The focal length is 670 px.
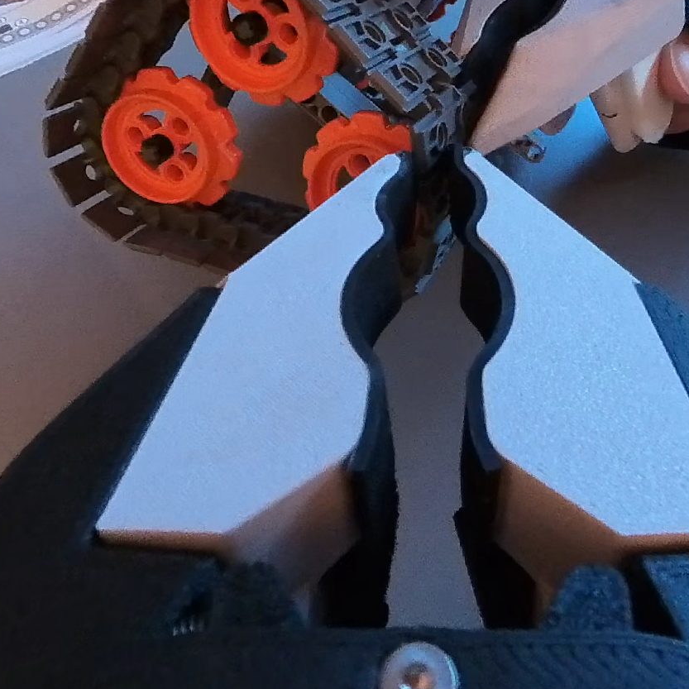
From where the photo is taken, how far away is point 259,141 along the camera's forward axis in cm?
28.2

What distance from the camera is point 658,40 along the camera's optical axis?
0.144 metres

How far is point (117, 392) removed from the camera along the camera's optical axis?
0.087 meters

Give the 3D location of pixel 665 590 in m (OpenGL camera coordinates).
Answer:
(0.029, -0.021, -0.061)

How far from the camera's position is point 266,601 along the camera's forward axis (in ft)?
0.214

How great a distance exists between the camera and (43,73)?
12.25 inches

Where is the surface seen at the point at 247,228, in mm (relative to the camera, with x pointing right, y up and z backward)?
(-24, 32, -178)

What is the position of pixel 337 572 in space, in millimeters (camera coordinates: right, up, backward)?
(1, -61, -205)

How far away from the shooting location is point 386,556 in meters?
0.205

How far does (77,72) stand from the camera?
0.521ft

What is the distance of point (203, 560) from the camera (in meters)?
0.071

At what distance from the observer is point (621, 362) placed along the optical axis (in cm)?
8.0
